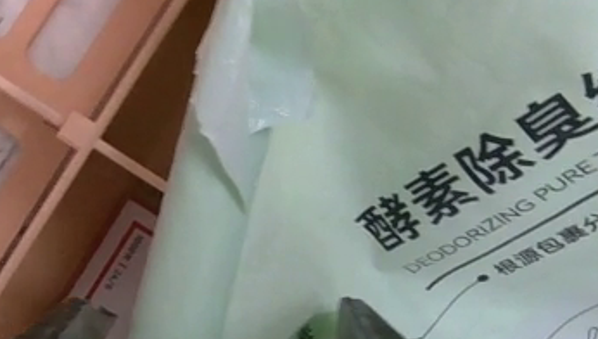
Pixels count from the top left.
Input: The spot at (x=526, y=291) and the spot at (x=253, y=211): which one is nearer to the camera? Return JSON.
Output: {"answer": "spot at (x=253, y=211)"}
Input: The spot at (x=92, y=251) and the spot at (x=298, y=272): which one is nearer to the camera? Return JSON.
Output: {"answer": "spot at (x=298, y=272)"}
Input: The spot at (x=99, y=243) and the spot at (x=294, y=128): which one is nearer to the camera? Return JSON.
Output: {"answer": "spot at (x=294, y=128)"}
